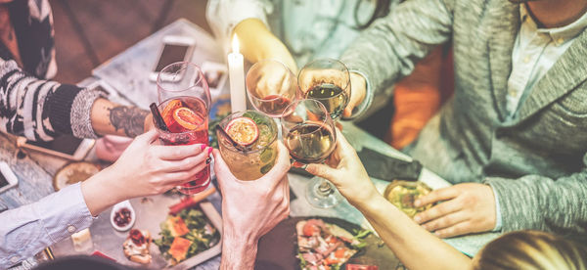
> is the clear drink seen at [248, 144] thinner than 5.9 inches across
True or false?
True.
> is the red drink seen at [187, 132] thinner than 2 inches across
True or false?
False.
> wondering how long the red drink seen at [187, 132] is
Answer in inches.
5.3 inches.
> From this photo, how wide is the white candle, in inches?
0.8 inches.
